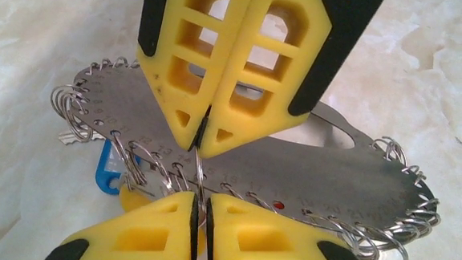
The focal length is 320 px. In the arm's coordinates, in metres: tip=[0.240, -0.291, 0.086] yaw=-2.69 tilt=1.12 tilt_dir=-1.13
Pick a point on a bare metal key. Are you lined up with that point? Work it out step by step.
Bare metal key: pixel (66, 138)
Spot straight below the gripper: (199, 257)
Error right in the picture ≈ -0.079 m
Error up in the picture ≈ 0.063 m
Picture right, in the arm's axes = (cos(yaw), sin(yaw)) = (cos(-2.69), sin(-2.69)) = (-0.900, -0.436)
Picture up, in the arm's axes = (-sin(yaw), cos(yaw)) = (0.436, -0.900)
Move = error right · picture right + error up · picture up = -0.079 · (-0.900, -0.436) + 0.063 · (0.436, -0.900) = (0.099, -0.022) m
New position = tip + move = (0.240, -0.291) + (0.099, -0.022) = (0.339, -0.313) m
Distance to move = √(0.099² + (-0.022)²) = 0.101 m
Lined up (within 0.02 m)? 0.101 ≥ 0.02, so no
